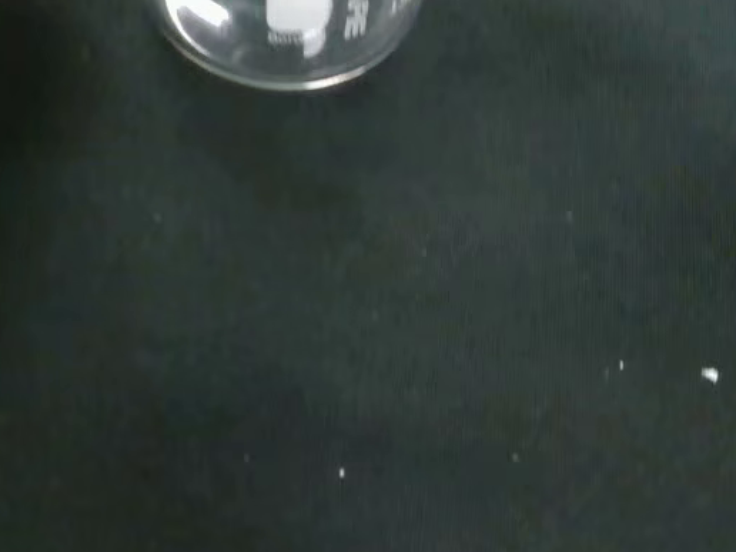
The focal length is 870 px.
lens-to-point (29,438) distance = 6 inches.
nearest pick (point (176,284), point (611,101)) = Point (176,284).
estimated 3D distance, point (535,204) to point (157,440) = 4 inches.
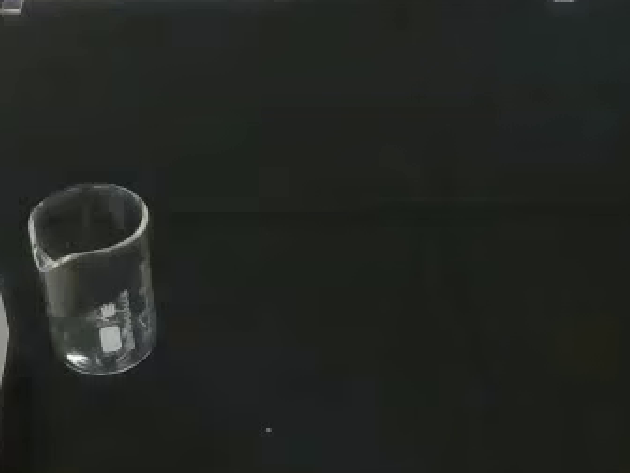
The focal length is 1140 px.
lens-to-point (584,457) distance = 25 inches.
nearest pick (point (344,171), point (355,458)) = Point (355,458).
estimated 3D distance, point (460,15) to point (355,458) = 20 inches.
